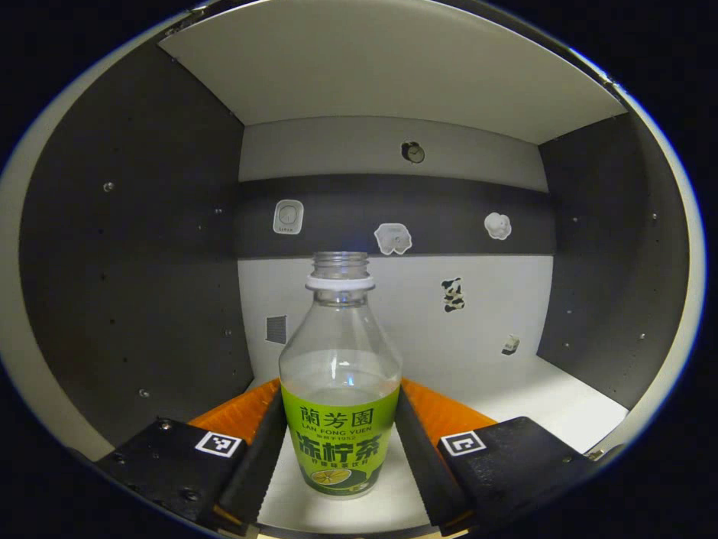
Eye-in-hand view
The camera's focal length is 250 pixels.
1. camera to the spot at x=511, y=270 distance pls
It's roughly 30.4 centimeters from the lens.
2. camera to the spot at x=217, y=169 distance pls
It's roughly 21.6 centimeters from the lens.
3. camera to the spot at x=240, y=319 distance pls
It's roughly 28.0 centimeters from the lens.
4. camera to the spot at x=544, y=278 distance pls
It's roughly 31.1 centimeters from the lens.
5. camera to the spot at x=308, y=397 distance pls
It's roughly 9.3 centimeters from the lens.
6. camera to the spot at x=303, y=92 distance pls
It's roughly 21.0 centimeters from the lens.
